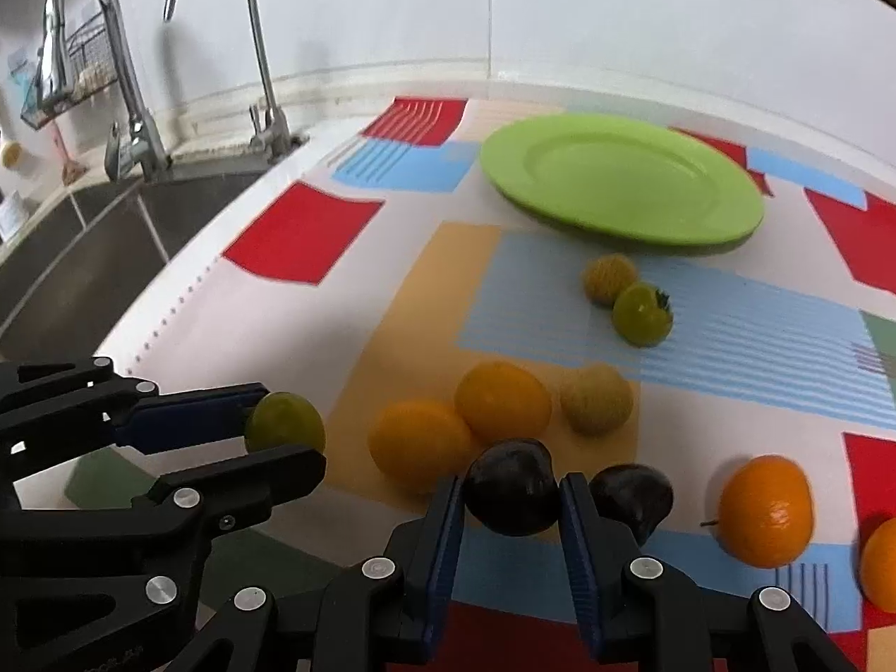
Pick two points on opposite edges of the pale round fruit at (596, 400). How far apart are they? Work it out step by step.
Physical size ≈ 2.8 cm
Edge pixels: (596, 363), (596, 437)
Apparent size = 437 - 363 = 74 px
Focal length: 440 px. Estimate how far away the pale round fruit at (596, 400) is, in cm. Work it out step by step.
Distance = focal length * physical size / apparent size = 440 * 2.8 / 74 = 16.6 cm
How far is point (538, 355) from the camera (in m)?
0.196
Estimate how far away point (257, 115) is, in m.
0.330
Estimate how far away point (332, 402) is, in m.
0.178
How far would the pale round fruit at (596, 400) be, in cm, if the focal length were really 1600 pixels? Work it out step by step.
Distance = focal length * physical size / apparent size = 1600 * 2.8 / 74 = 60.5 cm
